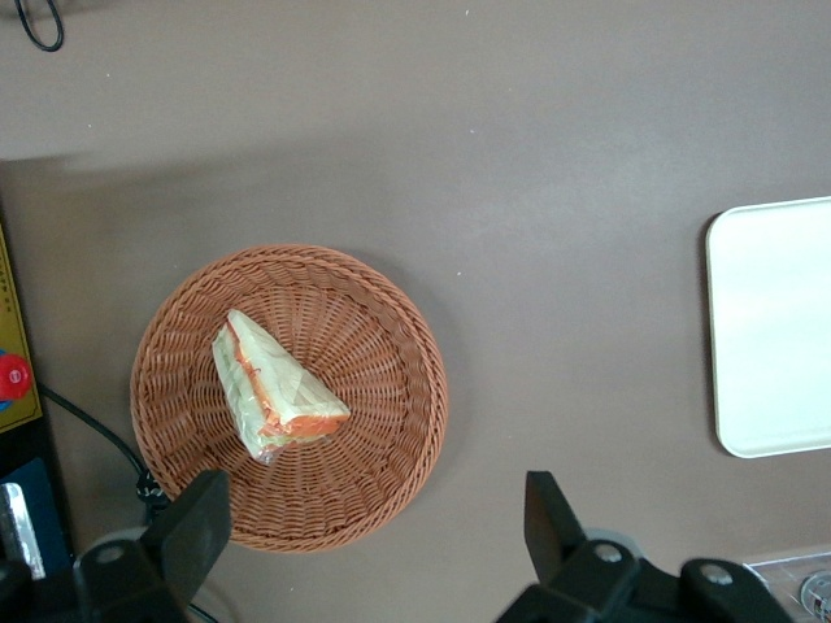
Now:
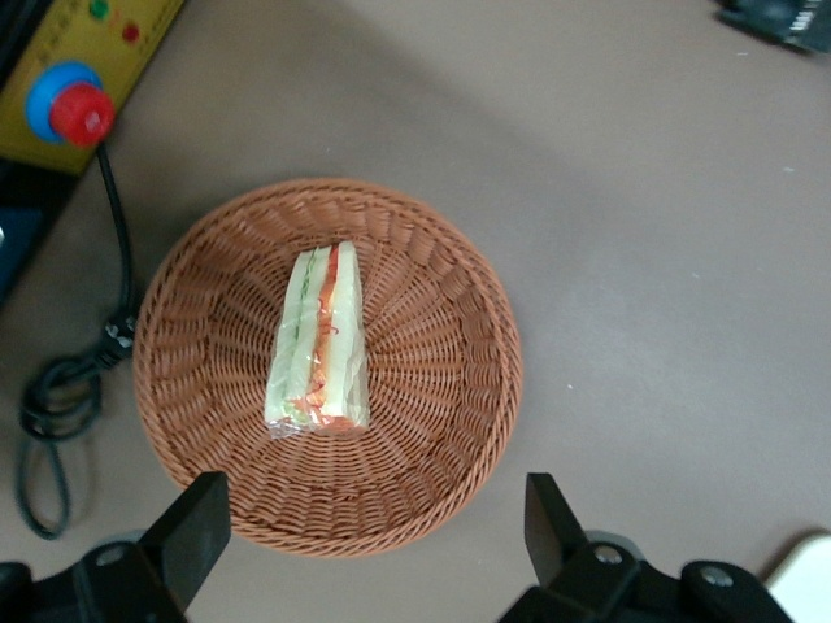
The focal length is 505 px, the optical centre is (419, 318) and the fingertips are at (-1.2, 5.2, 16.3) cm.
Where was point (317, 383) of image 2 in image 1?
[266, 409]
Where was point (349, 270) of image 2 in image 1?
[243, 326]
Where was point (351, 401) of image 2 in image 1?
[304, 404]
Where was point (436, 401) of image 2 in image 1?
[389, 386]
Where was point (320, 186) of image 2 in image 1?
[180, 292]
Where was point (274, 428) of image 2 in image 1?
[264, 458]
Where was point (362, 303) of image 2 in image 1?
[276, 339]
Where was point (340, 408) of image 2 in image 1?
[291, 412]
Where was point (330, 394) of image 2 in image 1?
[279, 409]
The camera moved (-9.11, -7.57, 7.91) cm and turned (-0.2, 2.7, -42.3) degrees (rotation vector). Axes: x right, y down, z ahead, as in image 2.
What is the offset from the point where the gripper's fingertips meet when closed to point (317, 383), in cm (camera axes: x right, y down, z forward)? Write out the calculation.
Same point in image 1: (266, 409)
Lens distortion: small
Without the rotation = (266, 409) rotated by (0.2, -2.7, 42.3) degrees = (220, 272)
Shift in y = 272 - 383 = -111 px
Pixels from centre = 272 - 318 = -46 px
Depth = (focal length * move down - pixels from centre * move ahead) / shift = (505 * (-7.57) - (-46) * 7.91) / (-111) = (-3822.85 - (-363.86)) / (-111) = -3458.99 / (-111) = 31.2 cm
Right of the camera = (x - centre x) * depth / focal length = (317 - 419) * 31.2 / 505 = -6.3 cm
Down from the camera = (y - centre y) * depth / focal length = (383 - 318) * 31.2 / 505 = 4.0 cm
From the fingertips = (right, down, depth) - fingertips = (-6.3, 4.0, 31.2) - (-1.2, 5.2, 16.3) = (-5.1, -1.2, 14.9) cm
Would the fingertips close on that exact spot? no
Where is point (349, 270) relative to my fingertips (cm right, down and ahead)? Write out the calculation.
Same point in image 1: (243, 326)
Lens distortion: small
Without the rotation = (243, 326) rotated by (0.2, -2.7, 42.3) degrees = (260, 193)
Shift in x = 260 - 349 = -89 px
Pixels from centre = 260 - 419 = -159 px
Depth = (focal length * move right - pixels from centre * move ahead) / shift = (505 * (-9.11) - (-159) * 7.91) / (-89) = (-4600.55 - (-1257.69)) / (-89) = -3342.86 / (-89) = 37.6 cm
Right of the camera = (x - centre x) * depth / focal length = (349 - 419) * 37.6 / 505 = -5.2 cm
Down from the camera = (y - centre y) * depth / focal length = (270 - 318) * 37.6 / 505 = -3.6 cm
From the fingertips = (right, down, depth) - fingertips = (-5.2, -3.6, 37.6) - (-1.2, 5.2, 16.3) = (-4.0, -8.8, 21.3) cm
Would the fingertips close on that exact spot? no
